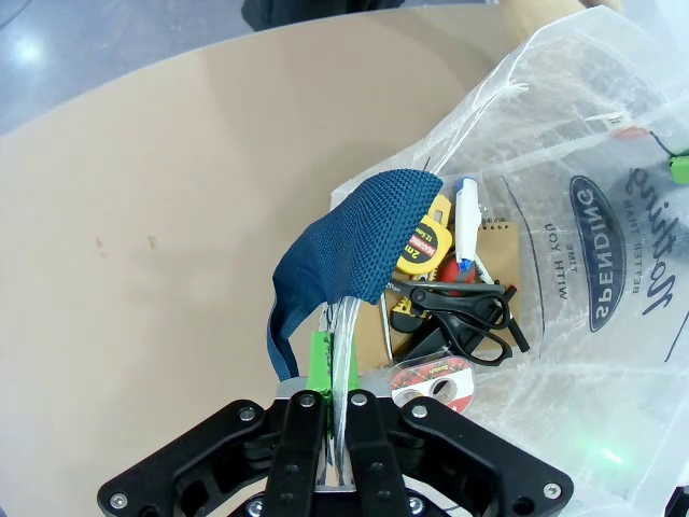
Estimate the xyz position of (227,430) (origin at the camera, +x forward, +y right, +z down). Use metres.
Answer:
(0.095, -0.029, 0.043)

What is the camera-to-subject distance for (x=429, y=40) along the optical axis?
0.448 metres

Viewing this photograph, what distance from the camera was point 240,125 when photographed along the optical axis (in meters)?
0.403

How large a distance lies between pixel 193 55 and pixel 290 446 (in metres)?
0.454

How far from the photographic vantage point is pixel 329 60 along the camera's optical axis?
0.427 m

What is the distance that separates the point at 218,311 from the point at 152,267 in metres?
0.083

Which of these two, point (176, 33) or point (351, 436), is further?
point (176, 33)

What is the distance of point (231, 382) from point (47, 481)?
0.882ft

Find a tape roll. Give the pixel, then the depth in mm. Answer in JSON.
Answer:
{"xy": [431, 377], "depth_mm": 315}

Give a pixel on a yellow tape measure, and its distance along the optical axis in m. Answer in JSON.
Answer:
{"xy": [425, 242], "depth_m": 0.321}

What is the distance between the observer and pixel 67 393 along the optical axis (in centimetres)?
33.4

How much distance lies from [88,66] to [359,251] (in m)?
1.543

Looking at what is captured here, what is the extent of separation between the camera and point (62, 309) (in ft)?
1.123

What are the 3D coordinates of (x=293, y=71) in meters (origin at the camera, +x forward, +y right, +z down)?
(0.420, -0.050, -0.230)

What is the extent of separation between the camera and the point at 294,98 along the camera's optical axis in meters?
0.417

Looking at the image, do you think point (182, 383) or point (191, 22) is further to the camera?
point (191, 22)

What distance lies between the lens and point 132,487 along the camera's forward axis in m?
0.071

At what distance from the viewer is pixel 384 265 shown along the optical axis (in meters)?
0.111

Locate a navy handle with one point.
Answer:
(345, 253)

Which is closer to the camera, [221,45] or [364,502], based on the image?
[364,502]
